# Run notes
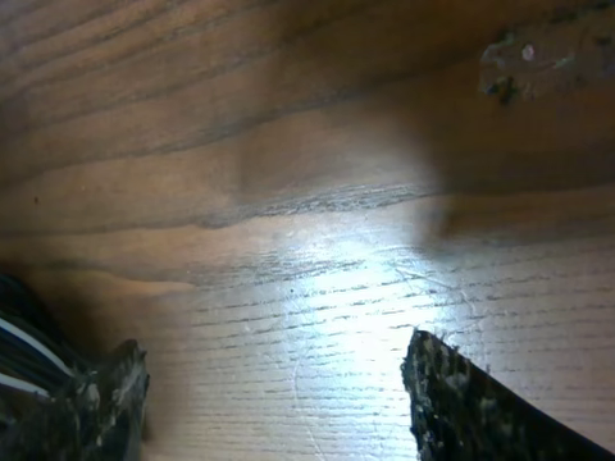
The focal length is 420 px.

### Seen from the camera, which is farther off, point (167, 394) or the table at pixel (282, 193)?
Point (167, 394).

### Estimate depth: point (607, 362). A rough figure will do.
12 cm.

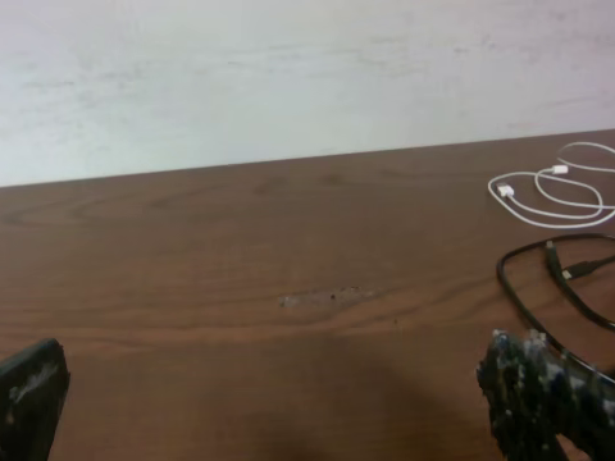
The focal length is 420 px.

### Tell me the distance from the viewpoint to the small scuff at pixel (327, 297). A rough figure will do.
36 cm.

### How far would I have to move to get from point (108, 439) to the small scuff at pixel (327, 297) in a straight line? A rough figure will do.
19 cm.

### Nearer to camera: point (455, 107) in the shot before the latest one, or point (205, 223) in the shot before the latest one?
Point (455, 107) in the shot before the latest one.

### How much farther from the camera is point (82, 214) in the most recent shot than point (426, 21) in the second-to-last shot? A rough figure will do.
40 cm.

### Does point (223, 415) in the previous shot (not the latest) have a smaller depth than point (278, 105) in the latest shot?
Yes.

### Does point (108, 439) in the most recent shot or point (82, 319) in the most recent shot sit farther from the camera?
Point (82, 319) in the most recent shot.

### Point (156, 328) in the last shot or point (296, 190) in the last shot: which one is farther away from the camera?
Point (296, 190) in the last shot.

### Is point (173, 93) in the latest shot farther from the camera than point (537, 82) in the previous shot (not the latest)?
Yes.

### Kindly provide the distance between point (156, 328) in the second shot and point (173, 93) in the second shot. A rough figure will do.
35 cm.

